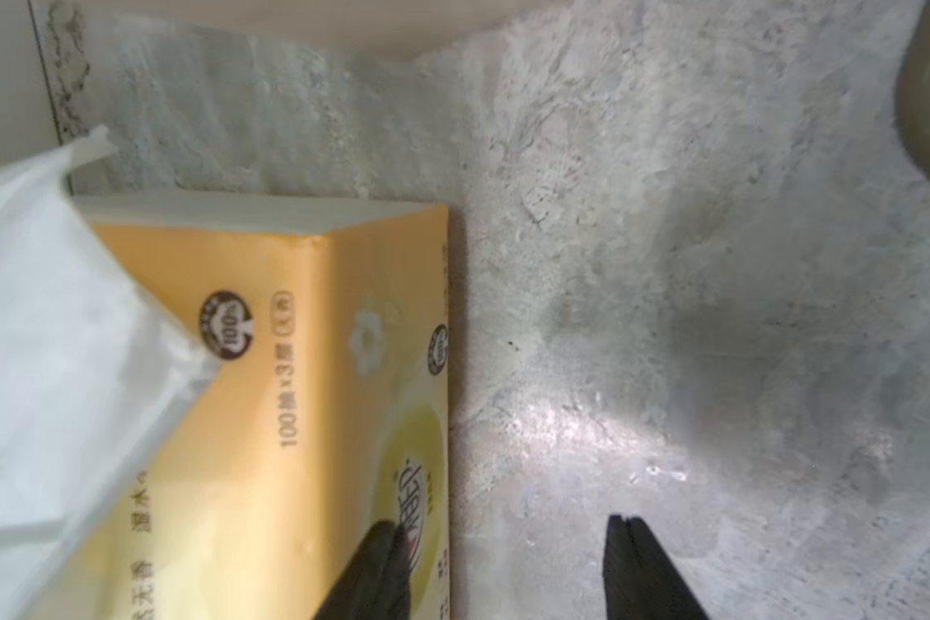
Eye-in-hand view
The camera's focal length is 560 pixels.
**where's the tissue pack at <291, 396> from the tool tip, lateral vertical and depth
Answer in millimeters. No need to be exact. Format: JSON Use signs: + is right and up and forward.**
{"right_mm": -37, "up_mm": 20, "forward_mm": 12}

